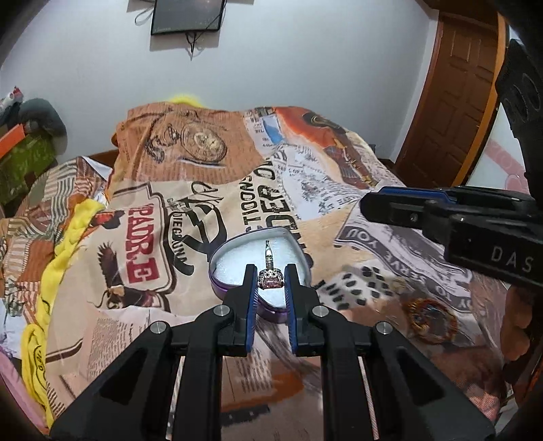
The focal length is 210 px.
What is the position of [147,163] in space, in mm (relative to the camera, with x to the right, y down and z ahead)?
(-269, -119, 379)

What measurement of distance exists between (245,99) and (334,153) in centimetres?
93.9

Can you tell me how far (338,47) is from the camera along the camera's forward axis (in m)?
1.053

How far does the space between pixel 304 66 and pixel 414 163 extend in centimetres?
140.8

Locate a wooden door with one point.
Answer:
(454, 88)

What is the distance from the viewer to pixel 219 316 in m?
0.074

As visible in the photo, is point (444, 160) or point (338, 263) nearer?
point (338, 263)

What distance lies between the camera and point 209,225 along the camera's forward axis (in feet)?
0.831

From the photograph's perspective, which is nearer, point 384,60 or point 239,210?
point 239,210

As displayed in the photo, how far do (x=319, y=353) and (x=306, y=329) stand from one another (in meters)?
0.011

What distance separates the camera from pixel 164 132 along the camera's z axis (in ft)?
1.340

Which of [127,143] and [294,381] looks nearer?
[294,381]

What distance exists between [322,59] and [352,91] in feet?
1.239

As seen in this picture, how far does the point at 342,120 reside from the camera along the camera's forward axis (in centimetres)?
152.2

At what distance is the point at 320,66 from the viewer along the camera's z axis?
114.4cm

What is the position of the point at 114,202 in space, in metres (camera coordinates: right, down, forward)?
(-0.317, -0.033, 0.330)

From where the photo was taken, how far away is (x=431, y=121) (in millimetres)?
1371

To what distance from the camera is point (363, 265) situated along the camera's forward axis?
0.650ft
